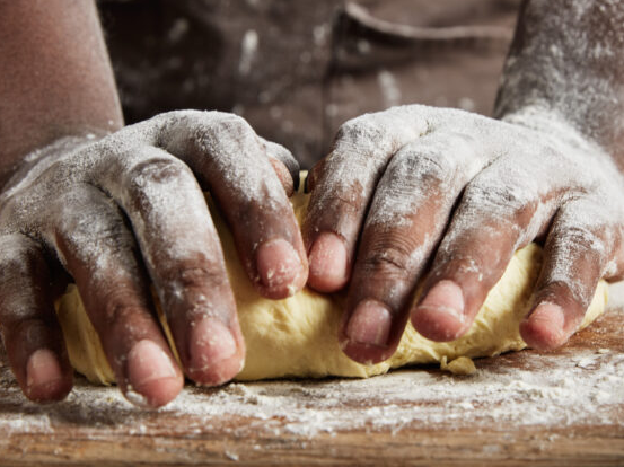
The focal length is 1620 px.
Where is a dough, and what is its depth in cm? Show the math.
Position in the image: (315, 327)
Edge pixels: (66, 336), (601, 308)
Apparent size = √((601 - 66)² + (336 - 308)²) = 536 px
Real size ≈ 20.6 cm
Depth = focal length · real size / apparent size = 1620 · 20.6 / 536 = 62.3 cm
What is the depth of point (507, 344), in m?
0.65
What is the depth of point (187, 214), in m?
0.59
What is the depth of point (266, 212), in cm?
59.5
